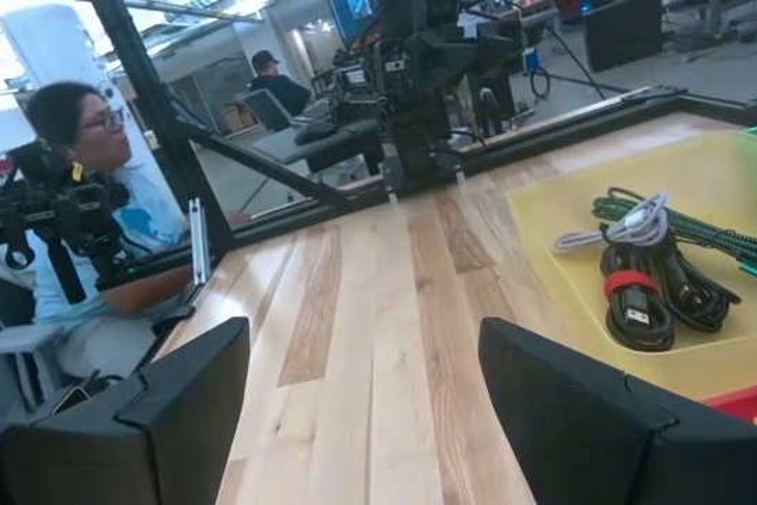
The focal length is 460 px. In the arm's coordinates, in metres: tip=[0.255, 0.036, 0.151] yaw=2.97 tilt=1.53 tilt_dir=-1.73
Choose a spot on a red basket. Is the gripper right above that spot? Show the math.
Red basket: at (743, 404)
Going straight down, the gripper lands: below the image
Offset right in the image ≈ 0.145 m
Offset up in the image ≈ 0.067 m
Image right, in the arm's axes = (cos(yaw), sin(yaw)) = (cos(2.97), sin(2.97)) = (-0.985, 0.171)
Image up, in the arm's axes = (-sin(yaw), cos(yaw)) = (-0.171, -0.985)
Move = offset right × image right + offset up × image up = 0.145 × (-0.985, 0.171) + 0.067 × (-0.171, -0.985) = (-0.154, -0.041) m
Goal = tip + move = (0.255, 0.036) + (-0.154, -0.041) = (0.101, -0.005) m
Distance to move = √((-0.154)² + (-0.041)²) = 0.159 m
Lined up (within 0.02 m)? 0.159 ≥ 0.02, so no
